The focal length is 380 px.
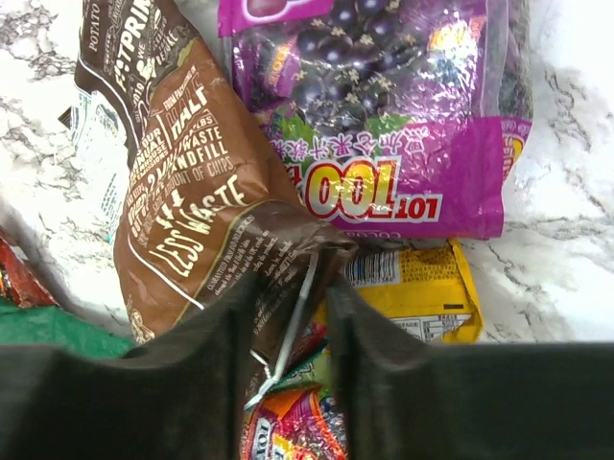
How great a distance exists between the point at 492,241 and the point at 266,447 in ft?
0.553

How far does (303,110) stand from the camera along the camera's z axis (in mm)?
169

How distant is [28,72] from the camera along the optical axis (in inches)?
13.25

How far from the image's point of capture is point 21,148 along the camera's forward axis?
1.144ft

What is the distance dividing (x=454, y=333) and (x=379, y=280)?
4.2 cm

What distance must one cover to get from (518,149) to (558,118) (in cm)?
4.8

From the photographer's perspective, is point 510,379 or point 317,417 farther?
point 317,417

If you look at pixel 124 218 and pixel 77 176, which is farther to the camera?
pixel 77 176

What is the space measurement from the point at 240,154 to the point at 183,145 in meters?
0.031

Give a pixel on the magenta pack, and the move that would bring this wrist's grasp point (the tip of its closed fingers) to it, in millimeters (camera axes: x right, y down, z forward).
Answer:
(384, 105), offset (38, -70, 5)

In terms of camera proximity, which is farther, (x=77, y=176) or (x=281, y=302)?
(x=77, y=176)

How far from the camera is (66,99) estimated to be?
1.045 ft

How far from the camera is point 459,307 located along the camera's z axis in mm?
174

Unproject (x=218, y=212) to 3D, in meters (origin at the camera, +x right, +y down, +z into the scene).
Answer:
(-0.035, -0.008, 0.146)

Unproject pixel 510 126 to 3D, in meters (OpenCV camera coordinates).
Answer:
(0.079, -0.042, 0.147)

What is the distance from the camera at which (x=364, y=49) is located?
0.501ft

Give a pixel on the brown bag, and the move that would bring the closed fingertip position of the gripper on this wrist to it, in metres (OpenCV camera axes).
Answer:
[182,201], offset (-0.045, -0.031, 0.005)

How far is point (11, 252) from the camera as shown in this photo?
0.334m

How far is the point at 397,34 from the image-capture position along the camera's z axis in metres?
0.147
